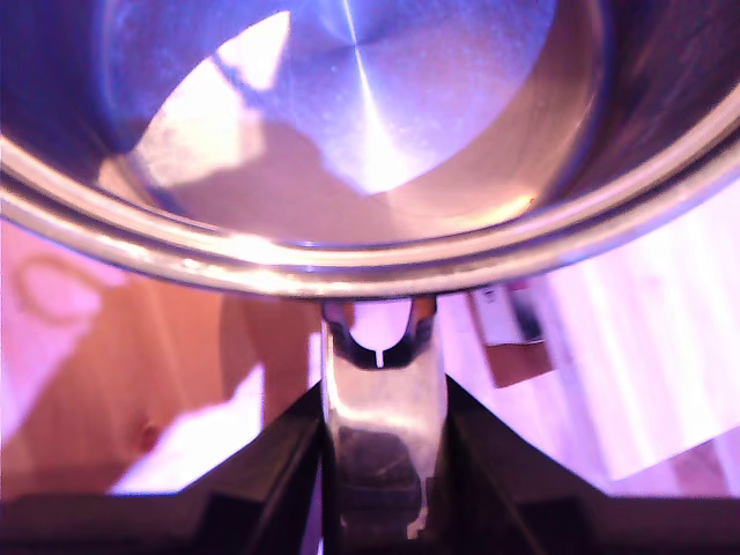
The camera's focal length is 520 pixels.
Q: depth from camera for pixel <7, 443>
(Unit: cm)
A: Around 30.8 centimetres.
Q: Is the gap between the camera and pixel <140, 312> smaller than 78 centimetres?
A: yep
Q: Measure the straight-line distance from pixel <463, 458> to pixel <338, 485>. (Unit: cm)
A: Estimated: 2.5 centimetres.
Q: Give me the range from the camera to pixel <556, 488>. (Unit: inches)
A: Roughly 3.1 inches from the viewpoint.
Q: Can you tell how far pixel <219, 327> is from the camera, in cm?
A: Somewhere near 34.6 centimetres.
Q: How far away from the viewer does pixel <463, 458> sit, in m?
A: 0.099 metres.
